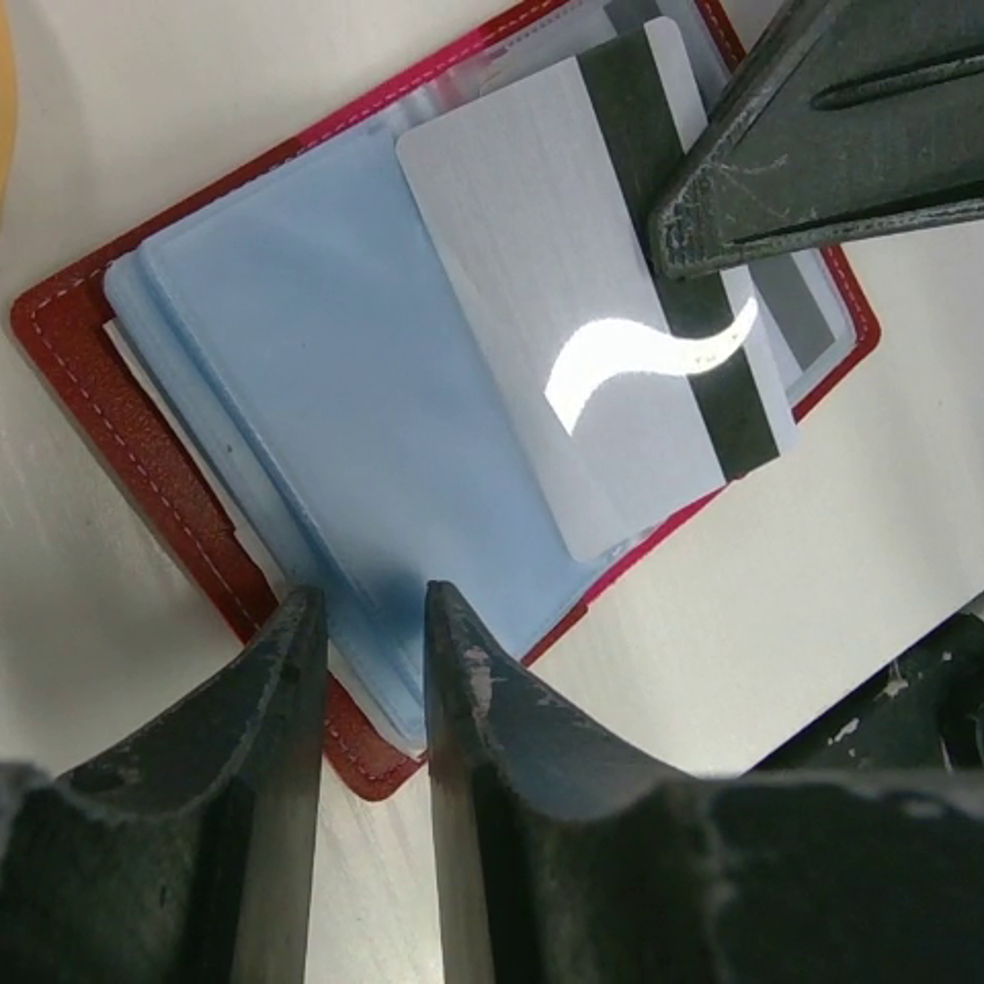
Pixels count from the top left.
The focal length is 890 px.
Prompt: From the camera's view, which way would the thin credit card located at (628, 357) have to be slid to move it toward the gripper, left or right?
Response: left

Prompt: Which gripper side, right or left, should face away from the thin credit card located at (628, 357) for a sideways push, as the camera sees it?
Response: left

